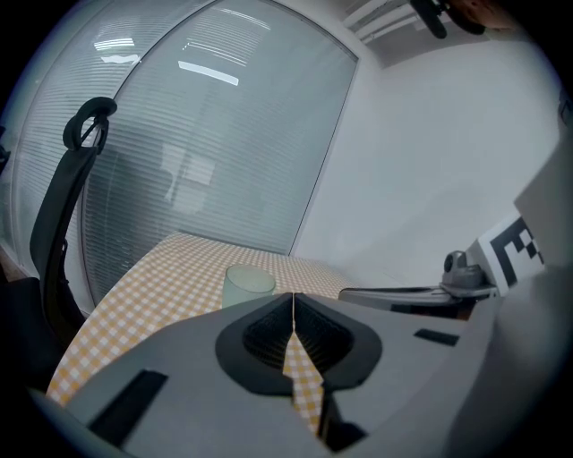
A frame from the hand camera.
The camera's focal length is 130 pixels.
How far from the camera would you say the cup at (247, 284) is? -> 203 mm.
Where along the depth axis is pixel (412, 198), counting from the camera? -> 406 mm.
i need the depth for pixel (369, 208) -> 582 mm.
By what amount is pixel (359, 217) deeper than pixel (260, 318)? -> 560 mm.
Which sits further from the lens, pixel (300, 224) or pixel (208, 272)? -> Pixel (300, 224).
